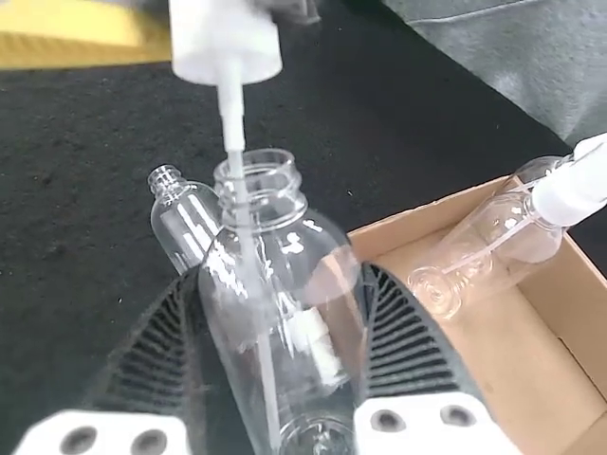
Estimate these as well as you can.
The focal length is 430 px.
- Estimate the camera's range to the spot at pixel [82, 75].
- 30.2 cm
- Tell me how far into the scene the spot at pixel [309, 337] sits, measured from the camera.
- 11.9 cm
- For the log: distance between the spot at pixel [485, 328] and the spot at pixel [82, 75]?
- 31.7 cm
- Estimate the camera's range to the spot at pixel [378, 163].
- 32.1 cm
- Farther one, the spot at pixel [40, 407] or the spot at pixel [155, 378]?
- the spot at pixel [40, 407]
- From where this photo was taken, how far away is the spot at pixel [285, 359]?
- 12.0 cm
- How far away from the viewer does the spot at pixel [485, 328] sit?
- 26.6 cm
